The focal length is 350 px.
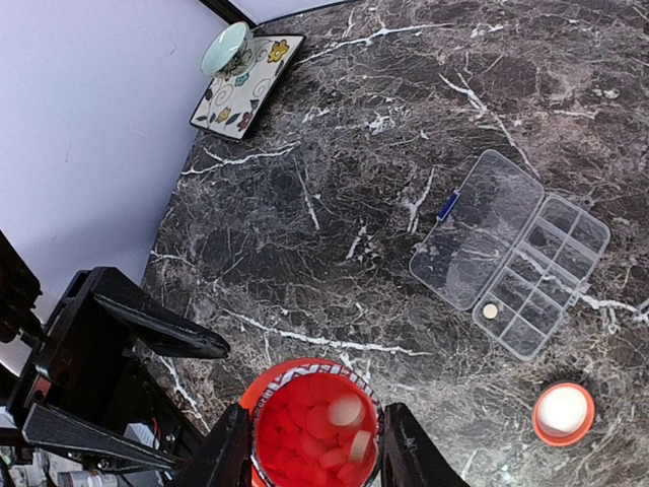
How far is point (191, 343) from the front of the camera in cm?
15.2

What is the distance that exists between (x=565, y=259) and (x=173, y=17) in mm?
763

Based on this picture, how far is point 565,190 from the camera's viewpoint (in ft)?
0.814

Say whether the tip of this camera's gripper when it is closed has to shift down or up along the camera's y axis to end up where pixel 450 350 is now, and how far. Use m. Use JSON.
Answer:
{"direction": "down", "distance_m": 0.040}

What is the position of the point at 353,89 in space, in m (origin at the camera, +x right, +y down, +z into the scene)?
(0.050, -0.201, 0.422)

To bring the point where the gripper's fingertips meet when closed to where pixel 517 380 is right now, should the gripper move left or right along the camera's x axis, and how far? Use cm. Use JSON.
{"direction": "right", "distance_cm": 16.5}

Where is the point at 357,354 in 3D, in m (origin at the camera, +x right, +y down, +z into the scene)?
(0.042, 0.108, 0.328)

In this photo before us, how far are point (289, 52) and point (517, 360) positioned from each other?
1.727ft

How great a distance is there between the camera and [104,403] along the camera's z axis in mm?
157

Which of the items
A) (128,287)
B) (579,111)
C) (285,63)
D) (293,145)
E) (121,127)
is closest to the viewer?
(128,287)

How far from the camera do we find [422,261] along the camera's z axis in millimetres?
315

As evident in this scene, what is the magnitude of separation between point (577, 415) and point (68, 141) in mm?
775

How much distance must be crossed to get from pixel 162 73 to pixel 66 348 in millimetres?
628

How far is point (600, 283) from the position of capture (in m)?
0.214

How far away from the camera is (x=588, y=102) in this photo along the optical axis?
0.244 meters

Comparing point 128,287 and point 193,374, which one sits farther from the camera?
point 193,374

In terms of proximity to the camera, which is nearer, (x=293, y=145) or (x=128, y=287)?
(x=128, y=287)

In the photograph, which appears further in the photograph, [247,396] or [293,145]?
[293,145]

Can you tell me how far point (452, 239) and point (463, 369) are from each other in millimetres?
117

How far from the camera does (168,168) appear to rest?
66.2 cm

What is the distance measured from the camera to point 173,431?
0.442 meters

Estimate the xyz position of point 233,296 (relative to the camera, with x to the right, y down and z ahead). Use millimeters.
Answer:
(-108, 69, 449)

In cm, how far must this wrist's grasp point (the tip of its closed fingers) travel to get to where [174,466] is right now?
7.2

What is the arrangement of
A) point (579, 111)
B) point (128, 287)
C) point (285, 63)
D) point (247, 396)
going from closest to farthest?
point (247, 396) < point (128, 287) < point (579, 111) < point (285, 63)

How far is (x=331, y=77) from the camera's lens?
452 mm

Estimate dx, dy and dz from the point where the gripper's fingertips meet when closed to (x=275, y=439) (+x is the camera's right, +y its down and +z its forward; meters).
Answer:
(-0.012, 0.003, -0.007)

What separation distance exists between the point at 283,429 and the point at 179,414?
462 mm
